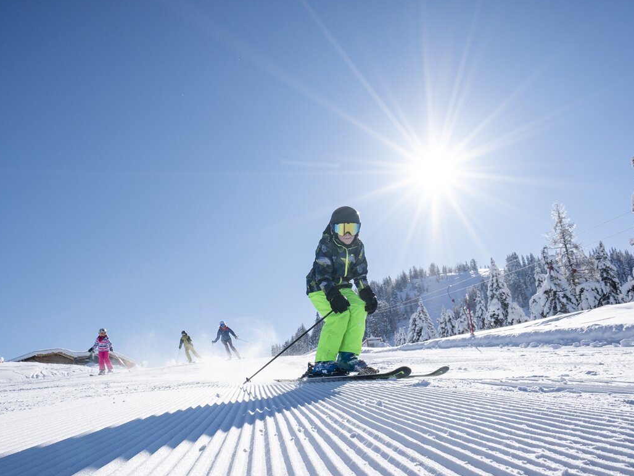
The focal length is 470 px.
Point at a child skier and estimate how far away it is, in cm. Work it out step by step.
Pixel: (341, 295)
Opposite edges: (340, 374), (341, 206)
Size in the image = √((341 - 340)² + (374 - 206)²) = 168 px
Real size ≈ 122.7 cm
Distance from the camera = focal length × real size / size in the image = 470 × 122.7 / 168 = 343.3 cm
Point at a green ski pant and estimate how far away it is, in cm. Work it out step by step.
Pixel: (340, 326)
Opposite edges: (335, 359), (343, 288)
Size in the image = √((343 - 335)² + (359 - 288)²) = 71 px
Real size ≈ 52.0 cm
Distance from the camera = focal length × real size / size in the image = 470 × 52.0 / 71 = 344.2 cm
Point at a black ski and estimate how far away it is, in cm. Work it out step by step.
Pixel: (358, 377)
Opposite edges: (276, 381), (411, 371)
Size in the image = √((411 - 276)² + (381 - 371)²) = 135 px
Real size ≈ 85.7 cm
Distance from the camera = focal length × real size / size in the image = 470 × 85.7 / 135 = 298.4 cm
